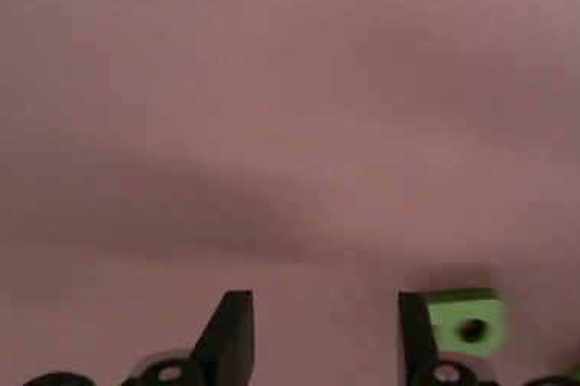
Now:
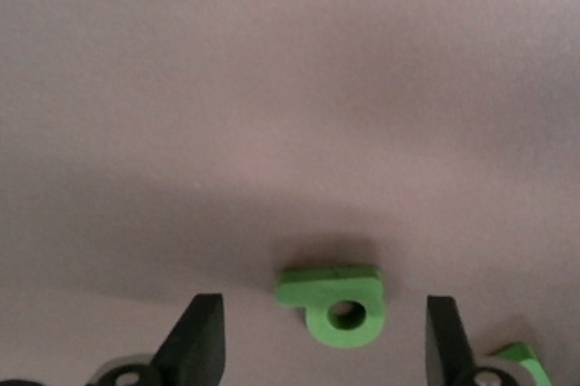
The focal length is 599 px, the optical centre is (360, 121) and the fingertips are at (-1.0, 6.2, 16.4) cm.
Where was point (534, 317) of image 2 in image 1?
out of view
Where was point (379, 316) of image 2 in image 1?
[498, 331]
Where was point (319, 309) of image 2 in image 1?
[447, 326]
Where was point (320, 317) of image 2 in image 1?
[447, 332]
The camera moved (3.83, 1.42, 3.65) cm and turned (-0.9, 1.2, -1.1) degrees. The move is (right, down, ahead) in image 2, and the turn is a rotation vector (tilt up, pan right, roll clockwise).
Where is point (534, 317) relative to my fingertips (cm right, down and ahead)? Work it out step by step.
Match in image 1: out of view, so can't triangulate
Depth ≈ 19.3 cm
Right of the camera = (x − centre x) × depth ÷ focal length = (534 − 360) × 19.3 ÷ 599 = 5.6 cm
Down from the camera = (y − centre y) × depth ÷ focal length = (317 − 121) × 19.3 ÷ 599 = 6.3 cm
Offset = (right, down, depth) − fingertips = (5.6, 6.3, 19.3) − (-1.0, 6.2, 16.4) = (6.6, 0.1, 2.9) cm
Between the fingers? no
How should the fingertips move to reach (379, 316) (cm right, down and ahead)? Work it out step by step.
Match in image 1: (498, 331)
Lens distortion: small
Without the rotation = (498, 331) rotated by (0.9, -1.2, 1.1) degrees = (480, 322)
Disparity in x = 480 − 379 = 101 px
Pixels from centre = 480 − 360 = 120 px
Depth = (focal length × move right − pixels from centre × move ahead) ÷ disparity = (599 × 3.83 − 120 × 3.65) ÷ 101 = (2294.17 − 438) ÷ 101 = 1856.17 ÷ 101 = 18.4 cm
Right of the camera = (x − centre x) × depth ÷ focal length = (379 − 360) × 18.4 ÷ 599 = 0.6 cm
Down from the camera = (y − centre y) × depth ÷ focal length = (316 − 121) × 18.4 ÷ 599 = 6.0 cm
Offset = (right, down, depth) − fingertips = (0.6, 6.0, 18.4) − (-1.0, 6.2, 16.4) = (1.6, -0.2, 2.0) cm
Between the fingers? no
